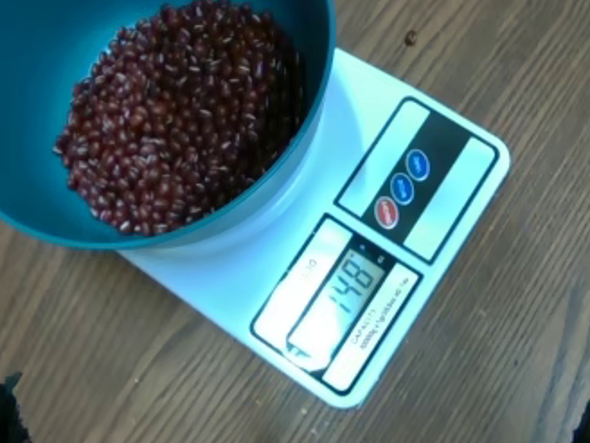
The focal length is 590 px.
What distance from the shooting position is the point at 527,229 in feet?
0.936

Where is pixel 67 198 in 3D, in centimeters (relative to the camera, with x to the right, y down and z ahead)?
(-10.6, -1.1, 27.5)

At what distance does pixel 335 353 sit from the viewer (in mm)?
270

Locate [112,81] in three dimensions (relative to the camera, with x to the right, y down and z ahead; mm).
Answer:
(-90, -69, 288)

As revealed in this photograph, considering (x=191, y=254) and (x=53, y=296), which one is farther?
(x=53, y=296)

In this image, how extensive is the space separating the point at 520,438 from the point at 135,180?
21.0cm

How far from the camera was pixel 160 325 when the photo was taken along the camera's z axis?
0.306 m

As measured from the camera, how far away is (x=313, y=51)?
0.254 metres

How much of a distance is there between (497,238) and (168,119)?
0.554 ft

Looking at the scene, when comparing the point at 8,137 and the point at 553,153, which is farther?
the point at 553,153

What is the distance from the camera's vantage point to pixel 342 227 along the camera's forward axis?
282mm

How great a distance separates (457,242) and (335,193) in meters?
0.063

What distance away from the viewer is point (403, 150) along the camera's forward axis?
0.942 ft

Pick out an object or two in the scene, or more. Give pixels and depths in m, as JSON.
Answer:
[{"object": "small dark red-brown beans", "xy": [180, 105], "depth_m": 0.271}, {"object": "flat white rectangular scale", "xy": [441, 184], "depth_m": 0.282}]

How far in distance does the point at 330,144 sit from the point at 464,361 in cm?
12.3

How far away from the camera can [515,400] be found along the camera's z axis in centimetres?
26.6

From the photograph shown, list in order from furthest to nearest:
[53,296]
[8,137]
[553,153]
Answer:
[53,296], [553,153], [8,137]

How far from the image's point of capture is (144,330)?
1.006 ft
